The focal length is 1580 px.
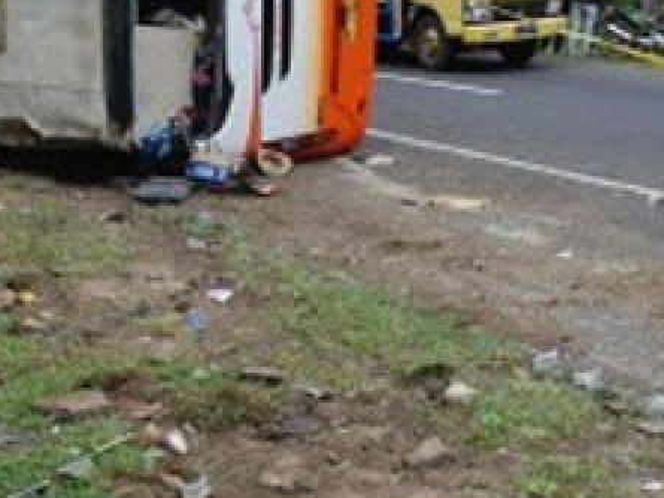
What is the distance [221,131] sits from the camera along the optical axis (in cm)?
1055

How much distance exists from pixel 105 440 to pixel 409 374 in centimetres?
131

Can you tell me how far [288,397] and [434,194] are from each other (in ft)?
16.1

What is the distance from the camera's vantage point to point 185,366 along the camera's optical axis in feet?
20.0

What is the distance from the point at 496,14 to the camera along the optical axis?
18967 mm

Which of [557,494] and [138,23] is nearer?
[557,494]

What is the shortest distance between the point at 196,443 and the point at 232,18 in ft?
18.1

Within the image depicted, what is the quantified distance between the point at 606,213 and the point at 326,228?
1.76m

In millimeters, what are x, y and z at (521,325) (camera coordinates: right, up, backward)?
(820, -334, -6837)

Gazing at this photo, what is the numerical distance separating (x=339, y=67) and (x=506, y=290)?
429 centimetres

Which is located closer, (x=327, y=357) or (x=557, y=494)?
(x=557, y=494)

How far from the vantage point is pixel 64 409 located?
5536 mm

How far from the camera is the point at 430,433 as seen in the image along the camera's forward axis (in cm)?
531

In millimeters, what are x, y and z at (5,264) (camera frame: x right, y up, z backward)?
(-1664, -80, -8021)

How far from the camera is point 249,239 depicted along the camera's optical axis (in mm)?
8905

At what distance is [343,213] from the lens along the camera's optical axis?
9.72 metres

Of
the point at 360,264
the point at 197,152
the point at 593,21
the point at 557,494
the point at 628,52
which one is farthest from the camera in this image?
the point at 593,21

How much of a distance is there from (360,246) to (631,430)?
3.50 m

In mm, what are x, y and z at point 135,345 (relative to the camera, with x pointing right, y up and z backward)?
(-811, -396, -6468)

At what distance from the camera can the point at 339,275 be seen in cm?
792

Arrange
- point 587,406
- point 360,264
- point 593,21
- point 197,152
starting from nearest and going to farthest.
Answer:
point 587,406
point 360,264
point 197,152
point 593,21

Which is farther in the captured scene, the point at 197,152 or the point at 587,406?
the point at 197,152

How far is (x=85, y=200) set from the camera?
32.9 feet
